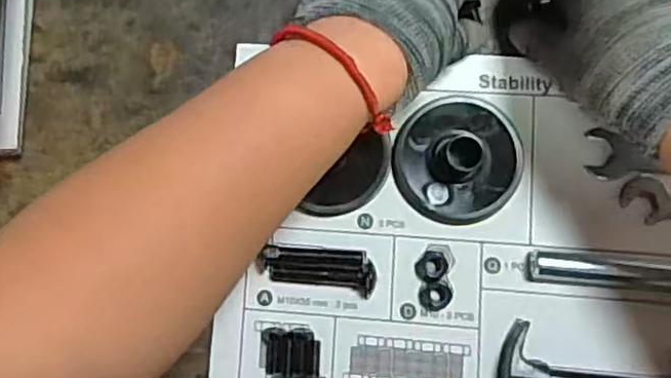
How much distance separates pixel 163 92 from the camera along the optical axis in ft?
1.33

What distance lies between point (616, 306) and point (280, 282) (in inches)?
7.37

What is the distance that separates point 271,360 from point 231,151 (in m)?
0.15

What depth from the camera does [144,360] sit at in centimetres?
26.5

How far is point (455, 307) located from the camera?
39.4 cm

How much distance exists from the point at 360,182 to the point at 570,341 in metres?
0.14

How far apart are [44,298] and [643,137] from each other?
26.9 centimetres

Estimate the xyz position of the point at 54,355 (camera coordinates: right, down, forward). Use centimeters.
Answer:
(-10.4, 6.1, 23.7)

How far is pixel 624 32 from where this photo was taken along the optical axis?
31.7 centimetres

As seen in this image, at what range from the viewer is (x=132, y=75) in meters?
0.41

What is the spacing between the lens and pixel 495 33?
1.340 feet

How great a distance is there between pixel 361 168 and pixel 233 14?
5.02 inches

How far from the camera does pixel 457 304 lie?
394mm

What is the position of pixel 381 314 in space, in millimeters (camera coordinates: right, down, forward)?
(24, 72, 394)

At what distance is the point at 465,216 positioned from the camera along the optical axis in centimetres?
39.6

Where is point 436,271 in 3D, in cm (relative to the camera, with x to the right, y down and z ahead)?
(5.5, 4.6, 39.0)

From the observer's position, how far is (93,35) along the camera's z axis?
1.339 ft

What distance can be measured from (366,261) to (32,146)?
8.74 inches
